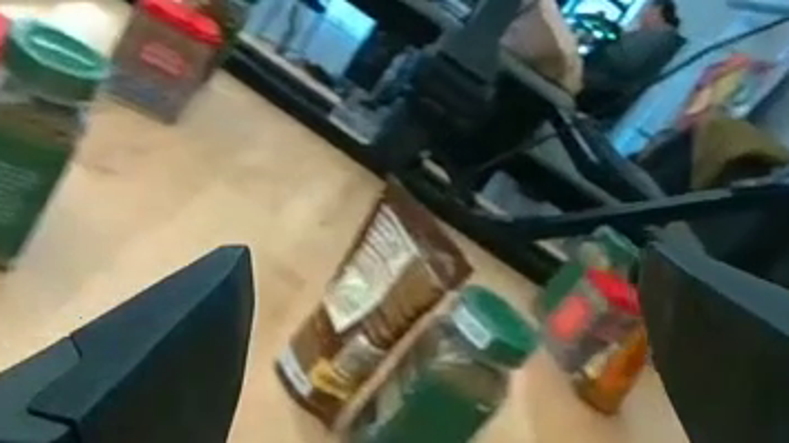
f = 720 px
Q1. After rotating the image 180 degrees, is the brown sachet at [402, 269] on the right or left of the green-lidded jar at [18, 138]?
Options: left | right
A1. left

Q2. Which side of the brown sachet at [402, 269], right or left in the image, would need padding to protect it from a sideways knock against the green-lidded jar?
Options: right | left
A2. left

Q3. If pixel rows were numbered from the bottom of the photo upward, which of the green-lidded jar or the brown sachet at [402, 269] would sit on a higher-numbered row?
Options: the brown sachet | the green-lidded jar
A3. the green-lidded jar

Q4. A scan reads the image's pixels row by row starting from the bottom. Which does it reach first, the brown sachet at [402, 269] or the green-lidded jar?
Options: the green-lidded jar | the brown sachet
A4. the brown sachet

